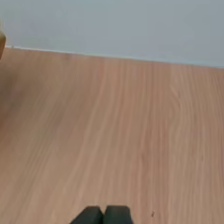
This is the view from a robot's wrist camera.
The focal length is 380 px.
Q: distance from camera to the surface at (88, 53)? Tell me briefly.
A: The camera is 49.3 centimeters from the surface at (88, 53).
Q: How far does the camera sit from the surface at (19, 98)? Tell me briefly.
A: Maybe 40.6 centimeters.
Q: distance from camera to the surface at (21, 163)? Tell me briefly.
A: Roughly 32.5 centimeters.
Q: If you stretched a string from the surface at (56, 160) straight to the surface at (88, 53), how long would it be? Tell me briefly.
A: They're about 20.1 centimeters apart.
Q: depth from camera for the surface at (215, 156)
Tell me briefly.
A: The camera is 33.6 centimeters from the surface at (215, 156).
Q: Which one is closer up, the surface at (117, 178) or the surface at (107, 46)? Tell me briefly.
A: Going with the surface at (117, 178).
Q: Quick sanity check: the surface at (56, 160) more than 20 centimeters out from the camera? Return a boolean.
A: True
